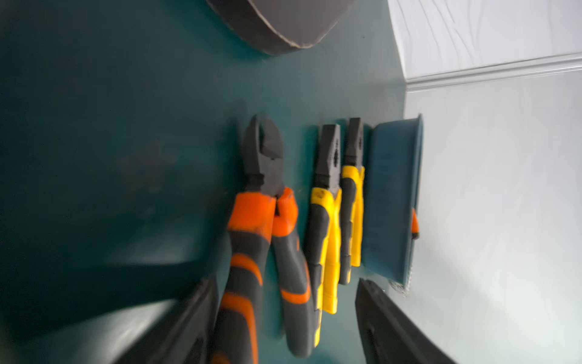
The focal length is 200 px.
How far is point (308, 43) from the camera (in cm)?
11.3
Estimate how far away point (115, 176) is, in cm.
6.4
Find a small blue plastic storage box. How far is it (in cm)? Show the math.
Position in the image: (390, 195)
Opposite edges: (386, 278), (395, 121)
Span in pixels = sqrt((395 - 386)**2 + (278 - 121)**2) = 157 px
Actual span ~ 21.3 cm
Depth = focal length * actual span / span in pixels = 200 * 21.3 / 157 = 27.1 cm
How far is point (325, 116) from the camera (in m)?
0.184
